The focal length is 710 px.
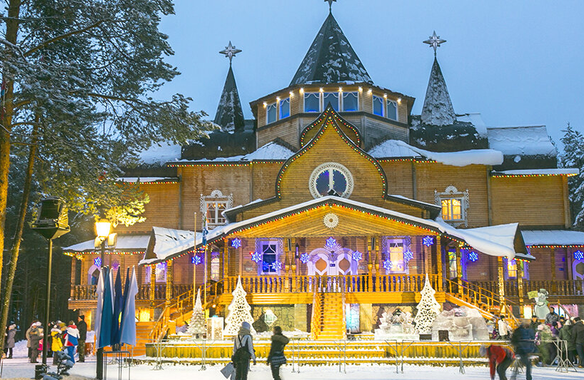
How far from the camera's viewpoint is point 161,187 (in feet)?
123

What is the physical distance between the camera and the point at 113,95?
1646cm

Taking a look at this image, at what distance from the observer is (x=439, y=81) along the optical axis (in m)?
41.8

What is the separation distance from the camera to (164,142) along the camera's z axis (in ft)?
56.6

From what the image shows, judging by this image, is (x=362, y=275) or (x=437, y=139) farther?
(x=437, y=139)

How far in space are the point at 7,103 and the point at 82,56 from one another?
2.68m

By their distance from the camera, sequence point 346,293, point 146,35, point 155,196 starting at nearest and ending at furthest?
point 146,35 → point 346,293 → point 155,196

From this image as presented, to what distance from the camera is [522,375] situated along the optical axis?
18099 millimetres

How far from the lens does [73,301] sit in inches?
1400

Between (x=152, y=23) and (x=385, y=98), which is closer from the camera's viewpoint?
(x=152, y=23)

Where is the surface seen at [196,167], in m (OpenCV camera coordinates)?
(-4.94, -1.18, 37.28)

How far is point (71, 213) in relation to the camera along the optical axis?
41.5 metres

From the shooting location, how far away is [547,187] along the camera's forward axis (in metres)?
36.2

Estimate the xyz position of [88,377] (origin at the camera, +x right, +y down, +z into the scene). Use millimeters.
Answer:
(-4517, 4179, 15973)

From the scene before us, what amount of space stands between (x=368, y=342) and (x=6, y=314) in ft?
36.9

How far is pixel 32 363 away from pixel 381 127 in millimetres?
20674

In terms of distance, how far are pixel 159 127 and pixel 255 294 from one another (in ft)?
45.6

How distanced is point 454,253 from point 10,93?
24568 mm

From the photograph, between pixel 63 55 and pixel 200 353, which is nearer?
pixel 63 55

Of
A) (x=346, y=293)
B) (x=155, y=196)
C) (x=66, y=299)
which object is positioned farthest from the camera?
(x=66, y=299)

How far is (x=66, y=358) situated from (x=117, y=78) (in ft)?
25.5

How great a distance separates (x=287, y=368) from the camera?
2066 centimetres

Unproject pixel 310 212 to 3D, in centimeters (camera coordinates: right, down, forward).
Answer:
(79, 95, 2981)
